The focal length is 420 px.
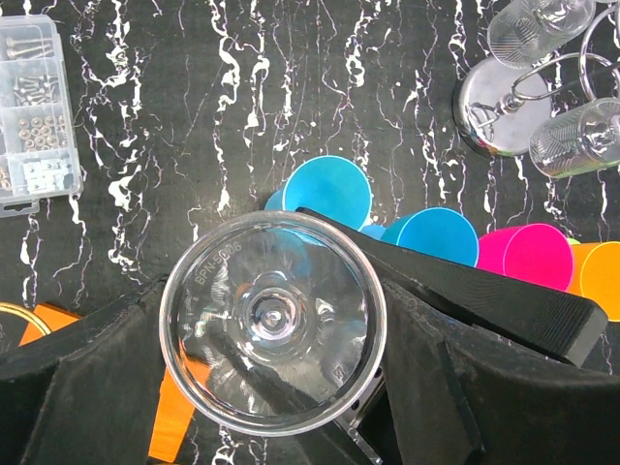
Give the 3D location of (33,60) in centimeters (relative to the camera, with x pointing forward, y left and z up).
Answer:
(44.2, 30.8, 19.2)

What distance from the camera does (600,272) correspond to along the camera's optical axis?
0.478 m

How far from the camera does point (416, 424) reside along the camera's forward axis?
10.6cm

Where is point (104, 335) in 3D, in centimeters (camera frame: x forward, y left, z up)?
(8.7, 4.5, -2.2)

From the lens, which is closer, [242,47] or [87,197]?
[87,197]

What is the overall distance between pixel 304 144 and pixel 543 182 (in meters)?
0.363

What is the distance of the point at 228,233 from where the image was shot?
13.8 cm

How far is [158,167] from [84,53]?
6.45 inches

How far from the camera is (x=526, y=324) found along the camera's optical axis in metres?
0.149

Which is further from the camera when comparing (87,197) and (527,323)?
(87,197)

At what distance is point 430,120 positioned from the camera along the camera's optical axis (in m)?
0.597

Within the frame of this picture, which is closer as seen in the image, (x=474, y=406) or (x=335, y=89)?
(x=474, y=406)

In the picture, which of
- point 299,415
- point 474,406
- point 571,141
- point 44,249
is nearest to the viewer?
point 474,406

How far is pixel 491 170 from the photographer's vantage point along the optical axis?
617 millimetres

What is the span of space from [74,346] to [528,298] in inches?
5.69

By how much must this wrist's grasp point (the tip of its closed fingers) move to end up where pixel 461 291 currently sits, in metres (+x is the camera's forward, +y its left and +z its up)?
(0.017, -0.071, -0.004)

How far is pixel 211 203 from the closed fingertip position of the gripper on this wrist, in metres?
0.391

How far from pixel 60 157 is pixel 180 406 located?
1.036 ft

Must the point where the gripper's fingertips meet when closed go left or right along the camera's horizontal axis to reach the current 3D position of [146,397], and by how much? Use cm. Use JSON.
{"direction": "left", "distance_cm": 3.3}

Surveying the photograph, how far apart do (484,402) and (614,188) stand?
0.742 m

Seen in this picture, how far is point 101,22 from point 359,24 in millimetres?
336

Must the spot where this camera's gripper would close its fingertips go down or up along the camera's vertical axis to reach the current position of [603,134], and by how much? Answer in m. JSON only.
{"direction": "up", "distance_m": 0.112}

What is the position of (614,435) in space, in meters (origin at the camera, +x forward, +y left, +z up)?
(0.050, -0.035, -0.023)

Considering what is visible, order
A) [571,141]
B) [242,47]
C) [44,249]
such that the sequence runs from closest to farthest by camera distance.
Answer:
[571,141] → [44,249] → [242,47]

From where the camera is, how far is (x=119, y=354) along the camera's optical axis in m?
0.093

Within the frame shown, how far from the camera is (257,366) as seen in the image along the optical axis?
13.4 centimetres

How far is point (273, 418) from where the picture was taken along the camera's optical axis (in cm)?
12.8
